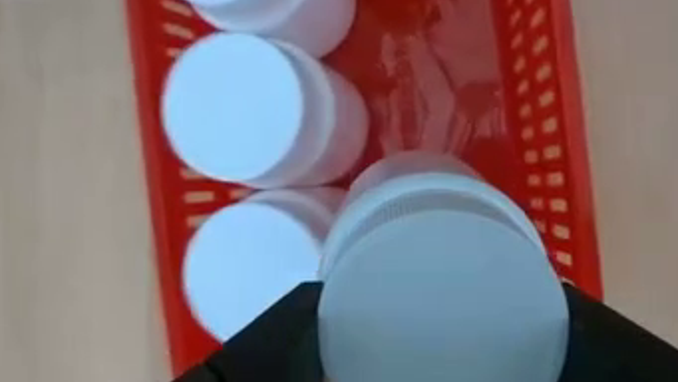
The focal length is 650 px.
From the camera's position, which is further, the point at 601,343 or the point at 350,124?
the point at 350,124

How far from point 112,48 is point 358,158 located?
0.327 ft

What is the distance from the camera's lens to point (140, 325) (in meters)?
0.234

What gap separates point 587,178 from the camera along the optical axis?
154mm

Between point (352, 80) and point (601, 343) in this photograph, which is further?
point (352, 80)

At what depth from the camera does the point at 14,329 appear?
244mm

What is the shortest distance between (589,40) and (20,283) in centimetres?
21.9

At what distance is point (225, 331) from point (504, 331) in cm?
8.0

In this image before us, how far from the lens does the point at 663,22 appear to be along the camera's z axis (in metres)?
0.197

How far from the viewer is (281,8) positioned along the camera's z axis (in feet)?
0.537

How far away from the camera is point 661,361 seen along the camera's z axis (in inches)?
2.93

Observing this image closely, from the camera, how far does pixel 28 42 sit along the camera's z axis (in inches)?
9.52

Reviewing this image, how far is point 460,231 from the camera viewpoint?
88mm

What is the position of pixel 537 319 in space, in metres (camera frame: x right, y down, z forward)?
(0.028, 0.018, 0.088)

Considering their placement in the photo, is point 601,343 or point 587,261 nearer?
point 601,343

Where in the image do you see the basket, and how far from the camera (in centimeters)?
(533,80), 17.8 centimeters

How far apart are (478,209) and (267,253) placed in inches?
2.71

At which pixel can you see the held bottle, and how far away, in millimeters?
(440, 319), 89 millimeters

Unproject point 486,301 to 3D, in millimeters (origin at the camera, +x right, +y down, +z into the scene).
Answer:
(20, 15, 88)
